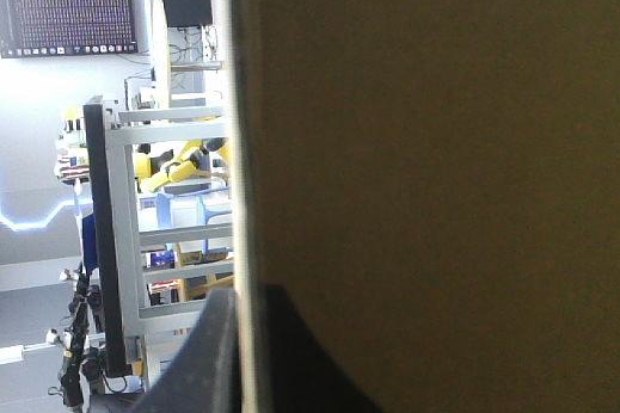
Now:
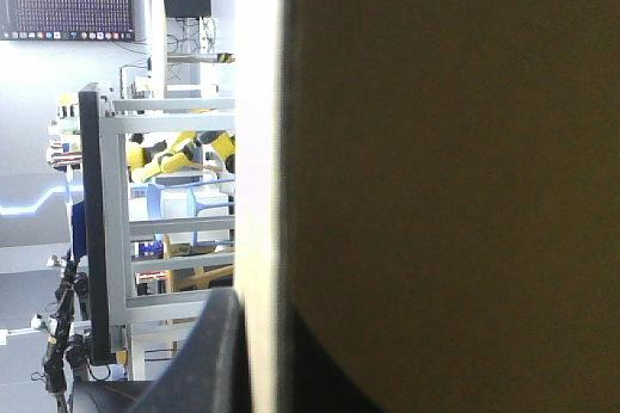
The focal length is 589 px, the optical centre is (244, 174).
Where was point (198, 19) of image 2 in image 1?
[200, 28]
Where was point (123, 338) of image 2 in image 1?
[138, 349]
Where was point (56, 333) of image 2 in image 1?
[71, 347]
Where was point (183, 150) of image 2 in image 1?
[190, 159]
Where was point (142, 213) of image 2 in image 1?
[152, 223]
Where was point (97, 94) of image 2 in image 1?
[102, 107]
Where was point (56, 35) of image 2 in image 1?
[60, 50]
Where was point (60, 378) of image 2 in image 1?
[77, 392]
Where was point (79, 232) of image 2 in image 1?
[90, 244]
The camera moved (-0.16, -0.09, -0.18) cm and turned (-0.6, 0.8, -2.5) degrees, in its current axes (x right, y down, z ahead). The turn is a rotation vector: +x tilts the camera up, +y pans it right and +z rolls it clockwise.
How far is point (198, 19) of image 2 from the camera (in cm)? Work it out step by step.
In image 1: (200, 28)
Lens distortion: small
Without the rotation = (200, 28) rotated by (0.6, -0.8, 2.5) degrees = (198, 19)
Shift in x = 198 − 198 = 0 px, too small to triangulate
Depth by eye ≈ 645.9 cm
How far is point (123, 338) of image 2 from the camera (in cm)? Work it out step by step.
In image 1: (138, 349)
Lens distortion: small
Without the rotation = (138, 349) rotated by (0.6, -0.8, 2.5) degrees = (122, 338)
Shift in x = 122 − 123 = -1 px, too small to triangulate
Depth by eye ≈ 201.8 cm
